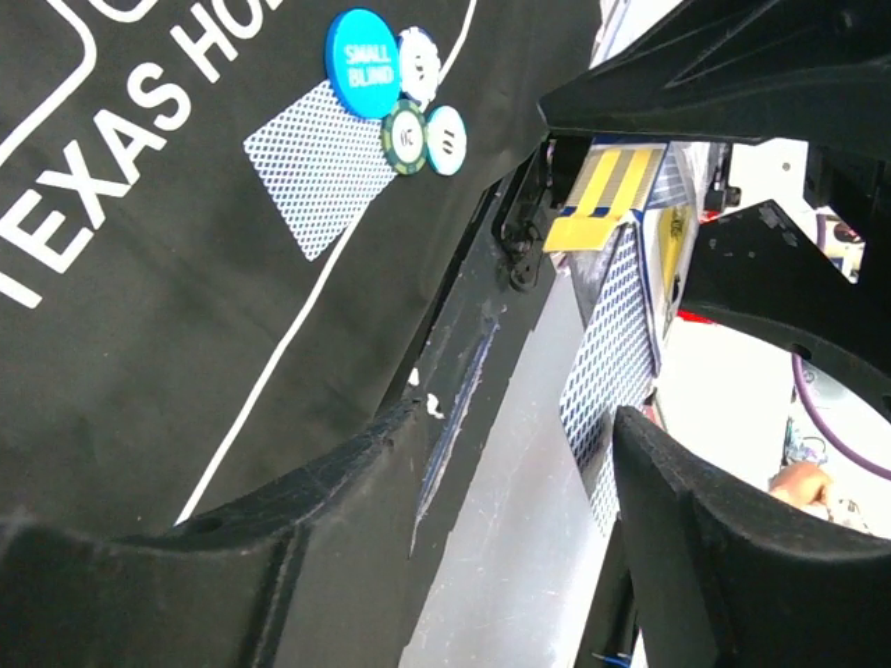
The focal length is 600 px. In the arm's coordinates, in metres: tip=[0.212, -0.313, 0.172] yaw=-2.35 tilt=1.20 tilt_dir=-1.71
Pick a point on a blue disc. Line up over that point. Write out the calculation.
Blue disc: pixel (361, 56)
Spot straight below the gripper: (129, 333)
Offset right in the image ≈ 0.127 m
Offset up in the image ≈ 0.108 m
Image right, in the arm's axes = (cos(yaw), sin(yaw)) = (cos(-2.35), sin(-2.35)) = (-0.703, -0.711)
Image up, in the arm's axes = (-sin(yaw), cos(yaw)) = (0.711, -0.703)
Move = offset right × image right + offset up × image up = 0.127 × (-0.703, -0.711) + 0.108 × (0.711, -0.703) = (-0.012, -0.166) m
Target = tip + move = (0.212, -0.313) + (-0.012, -0.166) = (0.200, -0.479) m
Distance to move = √((-0.012)² + (-0.166)²) = 0.166 m
Lined up before the move (within 0.02 m)? 0.166 ≥ 0.02, so no
